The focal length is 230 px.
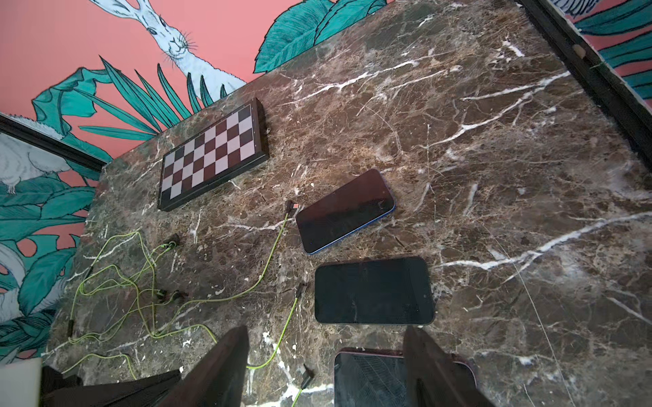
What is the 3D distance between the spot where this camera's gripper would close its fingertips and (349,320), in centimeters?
20.7

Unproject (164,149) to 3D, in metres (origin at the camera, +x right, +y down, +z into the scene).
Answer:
(-0.437, -0.154, 0.627)

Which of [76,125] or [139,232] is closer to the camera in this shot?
[139,232]

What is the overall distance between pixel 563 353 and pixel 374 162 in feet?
0.910

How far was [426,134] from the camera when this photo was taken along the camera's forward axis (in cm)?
33.4

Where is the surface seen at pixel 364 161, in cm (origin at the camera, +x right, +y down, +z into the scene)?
(6.6, -6.9, 36.0)

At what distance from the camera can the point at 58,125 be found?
64.1 centimetres

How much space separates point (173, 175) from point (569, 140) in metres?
0.670

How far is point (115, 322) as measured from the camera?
0.471 meters

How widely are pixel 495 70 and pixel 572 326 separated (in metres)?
0.307

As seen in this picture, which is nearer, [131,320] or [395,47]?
[395,47]

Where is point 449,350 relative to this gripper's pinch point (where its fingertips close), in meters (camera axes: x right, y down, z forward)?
(0.133, 0.089, 0.147)

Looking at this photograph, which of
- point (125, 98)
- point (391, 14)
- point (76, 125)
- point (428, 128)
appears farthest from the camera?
point (76, 125)

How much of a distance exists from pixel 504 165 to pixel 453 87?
0.138 meters

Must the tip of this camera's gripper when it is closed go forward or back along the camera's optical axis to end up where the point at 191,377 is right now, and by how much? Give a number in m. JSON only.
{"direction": "back", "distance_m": 0.029}

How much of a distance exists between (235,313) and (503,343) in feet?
1.143

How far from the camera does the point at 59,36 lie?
1.563 feet

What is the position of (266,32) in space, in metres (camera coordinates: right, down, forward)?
(-0.127, -0.374, 0.516)

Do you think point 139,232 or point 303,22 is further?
point 139,232

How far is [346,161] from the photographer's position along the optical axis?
0.374 m

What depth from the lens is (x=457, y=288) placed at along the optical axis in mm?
257

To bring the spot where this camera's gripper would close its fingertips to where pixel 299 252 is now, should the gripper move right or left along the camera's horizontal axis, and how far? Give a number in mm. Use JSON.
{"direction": "left", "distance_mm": 37}

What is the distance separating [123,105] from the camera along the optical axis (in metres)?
0.617

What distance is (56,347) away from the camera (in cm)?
52.4

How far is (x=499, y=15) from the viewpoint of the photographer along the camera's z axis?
0.350m

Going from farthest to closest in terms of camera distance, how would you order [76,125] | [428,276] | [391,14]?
[76,125] → [391,14] → [428,276]

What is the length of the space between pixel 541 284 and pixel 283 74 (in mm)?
556
